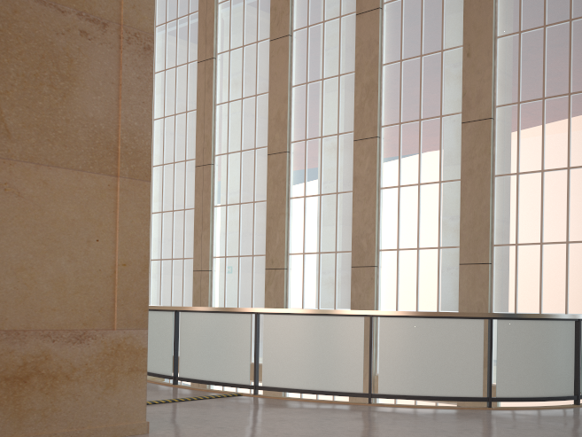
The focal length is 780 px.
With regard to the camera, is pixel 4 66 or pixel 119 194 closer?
pixel 4 66

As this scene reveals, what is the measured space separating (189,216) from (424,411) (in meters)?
14.6

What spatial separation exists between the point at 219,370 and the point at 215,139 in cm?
1160

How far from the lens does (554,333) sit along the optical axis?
14.9 m

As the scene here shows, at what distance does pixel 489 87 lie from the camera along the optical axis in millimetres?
19591

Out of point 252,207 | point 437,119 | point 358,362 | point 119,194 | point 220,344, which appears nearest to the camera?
point 119,194

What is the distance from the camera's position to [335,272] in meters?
22.3

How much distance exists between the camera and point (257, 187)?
81.0 ft

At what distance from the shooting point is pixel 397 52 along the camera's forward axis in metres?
21.7

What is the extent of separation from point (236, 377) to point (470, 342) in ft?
15.4

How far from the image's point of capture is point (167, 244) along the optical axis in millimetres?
27319

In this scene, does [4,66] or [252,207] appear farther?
[252,207]

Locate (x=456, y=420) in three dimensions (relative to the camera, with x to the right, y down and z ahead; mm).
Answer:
(2714, 3303, 12714)

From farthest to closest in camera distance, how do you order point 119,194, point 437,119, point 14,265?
point 437,119 > point 119,194 > point 14,265

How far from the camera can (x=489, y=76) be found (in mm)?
19629

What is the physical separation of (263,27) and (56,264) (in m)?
16.8

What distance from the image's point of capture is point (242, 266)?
2480 centimetres

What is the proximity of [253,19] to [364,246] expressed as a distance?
28.4 feet

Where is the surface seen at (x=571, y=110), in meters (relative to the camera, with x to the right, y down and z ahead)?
(6.32, -2.40, 18.34)

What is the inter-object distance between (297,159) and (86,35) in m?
13.6

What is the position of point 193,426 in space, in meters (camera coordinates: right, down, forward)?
(-1.44, 3.08, 11.33)

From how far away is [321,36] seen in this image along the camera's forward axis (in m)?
23.5

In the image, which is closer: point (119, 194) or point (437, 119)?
point (119, 194)
